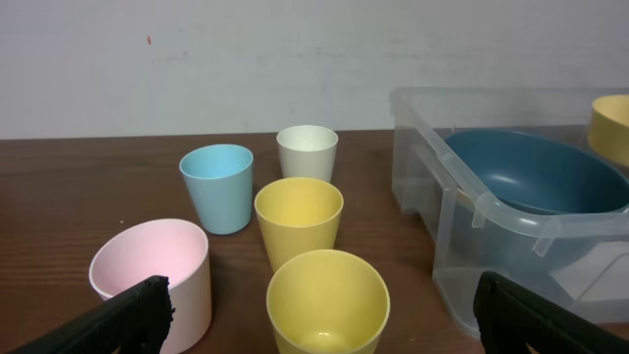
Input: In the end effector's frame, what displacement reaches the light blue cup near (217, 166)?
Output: Left 113 mm, down 77 mm and forward 262 mm
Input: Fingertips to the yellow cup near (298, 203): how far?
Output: 224 mm
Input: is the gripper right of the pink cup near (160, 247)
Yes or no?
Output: Yes
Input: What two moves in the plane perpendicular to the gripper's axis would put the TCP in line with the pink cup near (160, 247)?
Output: Left 127 mm and down 93 mm
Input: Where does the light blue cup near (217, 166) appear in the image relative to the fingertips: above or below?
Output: Above
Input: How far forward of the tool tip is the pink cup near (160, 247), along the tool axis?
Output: 136 mm
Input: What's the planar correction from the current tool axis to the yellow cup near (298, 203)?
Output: Left 18 mm and down 91 mm
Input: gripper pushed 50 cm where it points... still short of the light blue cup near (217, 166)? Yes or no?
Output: No
